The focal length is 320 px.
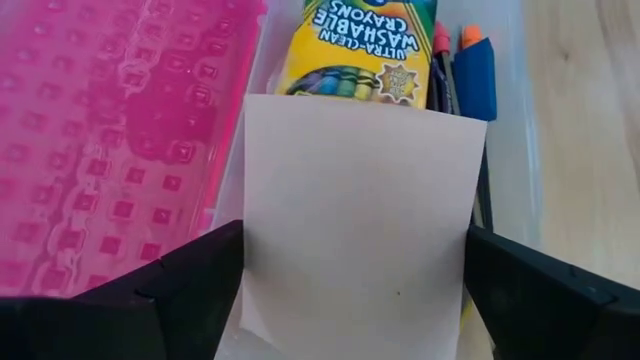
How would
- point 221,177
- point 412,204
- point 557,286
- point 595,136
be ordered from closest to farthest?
point 557,286 < point 412,204 < point 221,177 < point 595,136

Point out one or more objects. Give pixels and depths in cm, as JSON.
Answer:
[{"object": "blue-capped marker", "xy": [476, 74], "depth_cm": 17.6}, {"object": "yellow-green crayon box", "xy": [356, 50], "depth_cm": 15.8}]

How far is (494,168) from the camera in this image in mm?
168

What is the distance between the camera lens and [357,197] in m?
0.090

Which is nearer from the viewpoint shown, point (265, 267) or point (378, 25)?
point (265, 267)

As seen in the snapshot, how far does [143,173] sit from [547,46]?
262mm

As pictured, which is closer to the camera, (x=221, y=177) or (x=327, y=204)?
(x=327, y=204)

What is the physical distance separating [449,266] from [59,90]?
7.79 inches

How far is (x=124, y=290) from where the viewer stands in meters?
0.062

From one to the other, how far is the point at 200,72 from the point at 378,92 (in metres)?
0.102

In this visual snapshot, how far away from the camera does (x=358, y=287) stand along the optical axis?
93 mm

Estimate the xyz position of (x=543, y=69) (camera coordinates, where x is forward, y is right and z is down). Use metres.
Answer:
(0.209, 0.144, -0.074)

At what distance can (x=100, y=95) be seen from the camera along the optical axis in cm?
16.7

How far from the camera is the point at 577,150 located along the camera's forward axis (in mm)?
191

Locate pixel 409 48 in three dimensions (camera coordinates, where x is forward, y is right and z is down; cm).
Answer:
(16.3, 4.4, -6.8)

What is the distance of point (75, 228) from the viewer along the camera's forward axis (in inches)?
5.75

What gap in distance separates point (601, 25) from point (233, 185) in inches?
10.84

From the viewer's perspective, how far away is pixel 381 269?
0.092 meters
